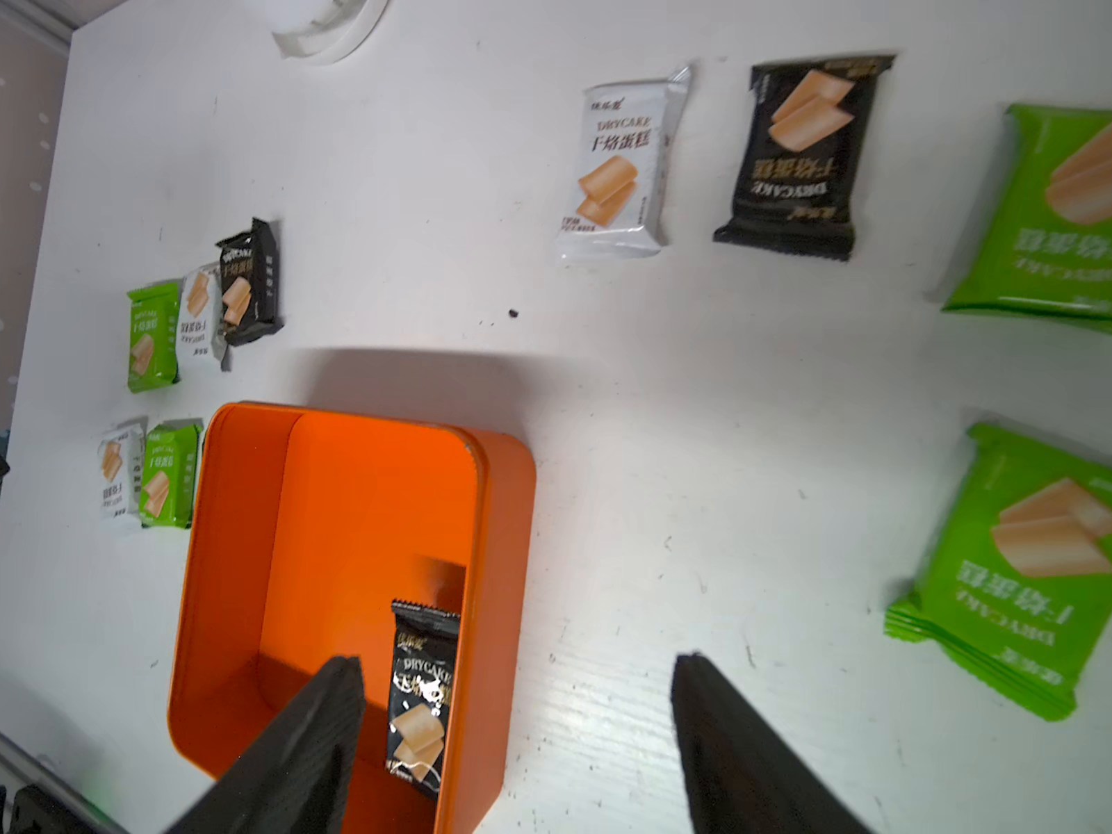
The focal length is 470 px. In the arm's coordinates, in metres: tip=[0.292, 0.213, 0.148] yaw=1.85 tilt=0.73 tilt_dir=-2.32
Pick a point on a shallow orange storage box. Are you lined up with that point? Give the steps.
Shallow orange storage box: at (351, 513)
Spot straight below the gripper: (636, 572)
Offset right in the image ≈ -0.172 m
Offset up in the image ≈ 0.020 m
Image right, in the arm's axes = (cos(yaw), sin(yaw)) = (cos(1.85), sin(1.85)) = (-0.276, 0.961)
Image up, in the arm's axes = (-sin(yaw), cos(yaw)) = (-0.961, -0.276)
Move = offset right × image right + offset up × image up = -0.172 × (-0.276, 0.961) + 0.020 × (-0.961, -0.276) = (0.028, -0.171) m
Target = tip + move = (0.292, 0.213) + (0.028, -0.171) = (0.320, 0.042) m
Distance to move = √(0.028² + (-0.171)²) = 0.173 m
Lined up (within 0.02 m)? 0.173 ≥ 0.02, so no
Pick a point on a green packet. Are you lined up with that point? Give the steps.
Green packet: at (1055, 519)
Spot straight below the gripper: (636, 572)
Offset right in the image ≈ 0.138 m
Offset up in the image ≈ 0.029 m
Image right, in the arm's axes = (cos(yaw), sin(yaw)) = (cos(1.85), sin(1.85)) = (-0.276, 0.961)
Image up, in the arm's axes = (-sin(yaw), cos(yaw)) = (-0.961, -0.276)
Move = offset right × image right + offset up × image up = 0.138 × (-0.276, 0.961) + 0.029 × (-0.961, -0.276) = (-0.066, 0.125) m
Target = tip + move = (0.292, 0.213) + (-0.066, 0.125) = (0.226, 0.338) m
Distance to move = √((-0.066)² + 0.125²) = 0.141 m
Lined up (within 0.02 m)? 0.141 ≥ 0.02, so no
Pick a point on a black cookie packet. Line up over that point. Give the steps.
Black cookie packet: at (249, 253)
Spot straight below the gripper: (636, 572)
Offset right in the image ≈ -0.262 m
Offset up in the image ≈ 0.187 m
Image right, in the arm's axes = (cos(yaw), sin(yaw)) = (cos(1.85), sin(1.85)) = (-0.276, 0.961)
Image up, in the arm's axes = (-sin(yaw), cos(yaw)) = (-0.961, -0.276)
Move = offset right × image right + offset up × image up = -0.262 × (-0.276, 0.961) + 0.187 × (-0.961, -0.276) = (-0.107, -0.303) m
Target = tip + move = (0.292, 0.213) + (-0.107, -0.303) = (0.185, -0.090) m
Distance to move = √((-0.107)² + (-0.303)²) = 0.321 m
Lined up already (within 0.02 m)? 0.321 ≥ 0.02, so no
